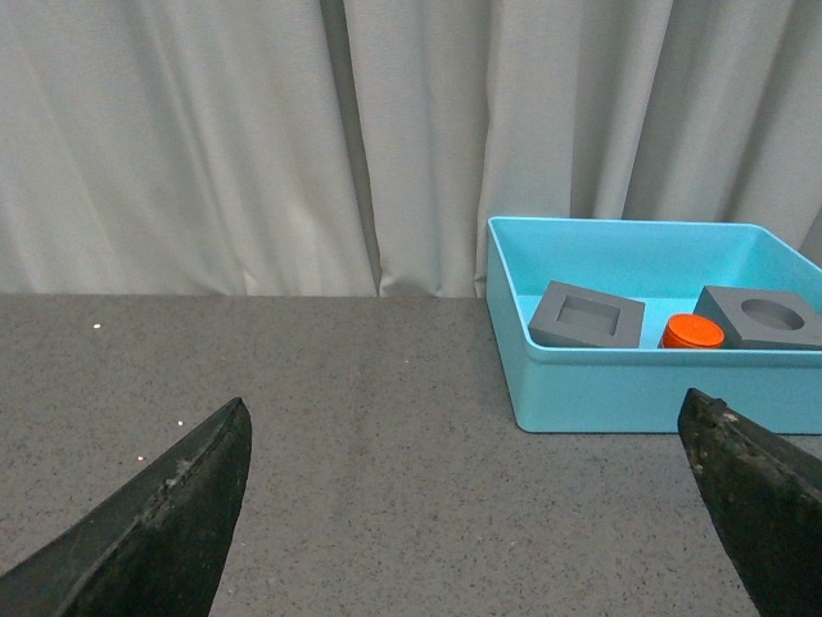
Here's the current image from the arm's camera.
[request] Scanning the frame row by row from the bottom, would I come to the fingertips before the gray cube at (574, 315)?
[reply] yes
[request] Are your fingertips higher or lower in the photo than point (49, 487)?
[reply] higher
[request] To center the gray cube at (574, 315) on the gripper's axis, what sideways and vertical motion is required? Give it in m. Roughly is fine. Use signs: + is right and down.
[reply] 0.14, 0.17
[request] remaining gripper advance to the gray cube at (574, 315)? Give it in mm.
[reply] 329
